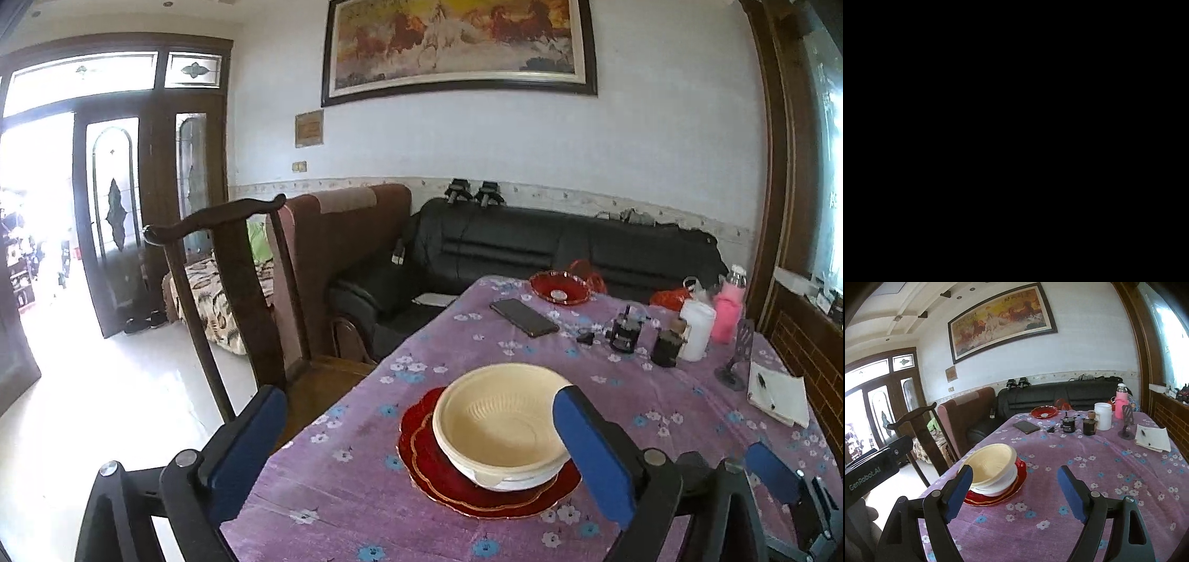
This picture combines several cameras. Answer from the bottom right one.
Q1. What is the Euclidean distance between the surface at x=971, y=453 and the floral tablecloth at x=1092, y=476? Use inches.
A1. 17.6 inches

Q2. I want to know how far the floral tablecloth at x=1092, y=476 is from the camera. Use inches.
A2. 11.4 inches

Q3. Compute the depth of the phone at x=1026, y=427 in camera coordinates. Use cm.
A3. 65.5 centimeters

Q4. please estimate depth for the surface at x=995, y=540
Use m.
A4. 0.186 meters

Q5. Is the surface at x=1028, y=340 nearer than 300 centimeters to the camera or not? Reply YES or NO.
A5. YES

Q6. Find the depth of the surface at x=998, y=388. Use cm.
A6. 202.9 centimeters

